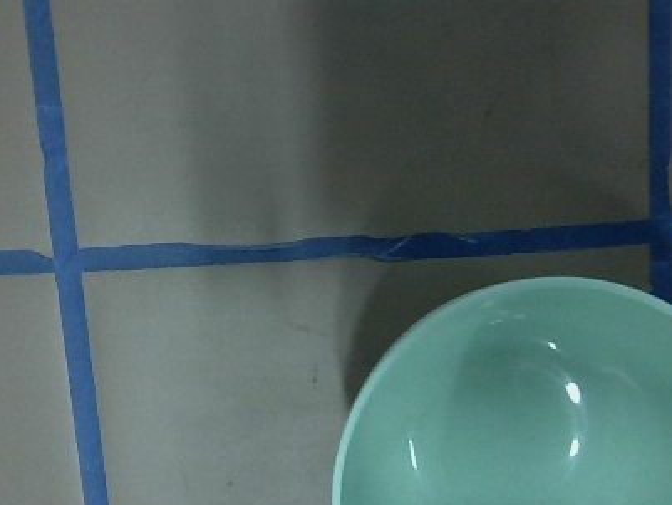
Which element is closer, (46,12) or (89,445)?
(46,12)

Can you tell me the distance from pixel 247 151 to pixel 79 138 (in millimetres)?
64

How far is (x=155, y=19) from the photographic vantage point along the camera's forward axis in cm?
30.1

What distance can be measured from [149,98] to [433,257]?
12.7cm

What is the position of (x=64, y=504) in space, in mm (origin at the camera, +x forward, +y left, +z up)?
(324, 115, -106)

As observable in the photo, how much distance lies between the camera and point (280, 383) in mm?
320

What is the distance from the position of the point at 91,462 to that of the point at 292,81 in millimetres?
176

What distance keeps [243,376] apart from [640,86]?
19.6 cm

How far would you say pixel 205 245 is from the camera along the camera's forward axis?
312 millimetres

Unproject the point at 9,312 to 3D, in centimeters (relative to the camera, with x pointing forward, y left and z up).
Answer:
(31.3, 13.1, -2.4)

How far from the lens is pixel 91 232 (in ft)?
1.018

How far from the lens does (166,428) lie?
32.1cm

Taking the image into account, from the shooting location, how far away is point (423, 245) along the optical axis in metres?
0.314

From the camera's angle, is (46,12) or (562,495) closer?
(46,12)

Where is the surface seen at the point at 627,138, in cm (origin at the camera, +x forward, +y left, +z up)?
(31.1, -11.6, 4.5)

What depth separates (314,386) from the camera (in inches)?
12.62

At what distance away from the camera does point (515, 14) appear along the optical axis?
304mm

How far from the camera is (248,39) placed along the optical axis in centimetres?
30.3

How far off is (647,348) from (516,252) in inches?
2.57
